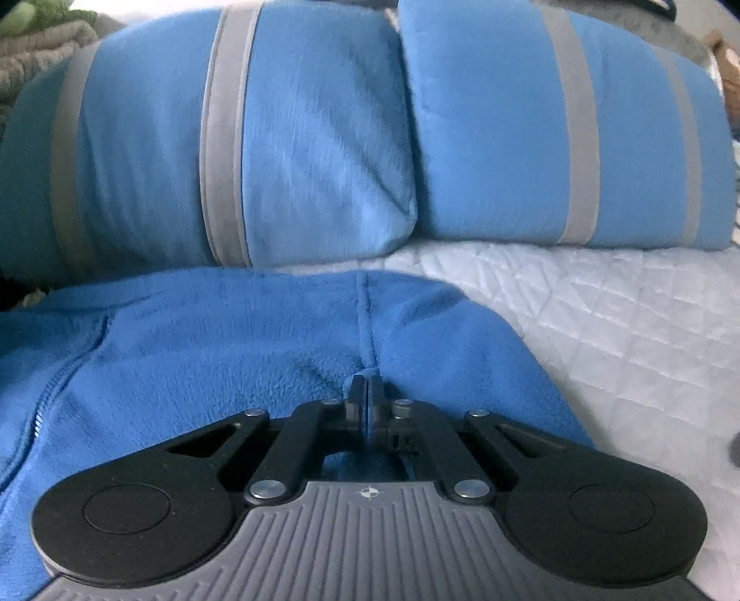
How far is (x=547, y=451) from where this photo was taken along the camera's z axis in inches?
2.87

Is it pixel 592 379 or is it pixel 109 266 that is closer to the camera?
pixel 592 379

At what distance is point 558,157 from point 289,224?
0.970 feet

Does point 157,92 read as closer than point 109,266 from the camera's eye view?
Yes

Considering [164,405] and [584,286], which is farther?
[584,286]

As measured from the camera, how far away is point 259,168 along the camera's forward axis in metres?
0.308

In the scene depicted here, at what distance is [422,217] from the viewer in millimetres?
362

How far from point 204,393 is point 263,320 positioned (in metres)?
0.058

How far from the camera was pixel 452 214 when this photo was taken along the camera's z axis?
35.3 cm

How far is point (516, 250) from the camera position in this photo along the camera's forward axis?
0.301m

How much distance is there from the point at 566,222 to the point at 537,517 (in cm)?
36.8

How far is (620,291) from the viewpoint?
23.4cm

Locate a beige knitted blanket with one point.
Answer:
(28, 51)

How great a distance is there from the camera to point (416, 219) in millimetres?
347

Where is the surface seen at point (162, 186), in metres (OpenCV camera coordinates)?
(-0.217, -0.128, 0.294)

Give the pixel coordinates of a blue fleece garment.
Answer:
(231,352)

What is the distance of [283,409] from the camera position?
0.439 feet

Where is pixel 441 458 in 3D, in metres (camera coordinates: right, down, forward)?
(0.016, 0.034, 0.071)

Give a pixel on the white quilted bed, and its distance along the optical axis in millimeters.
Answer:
(625, 333), 191 millimeters

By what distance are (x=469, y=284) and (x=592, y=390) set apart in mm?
131
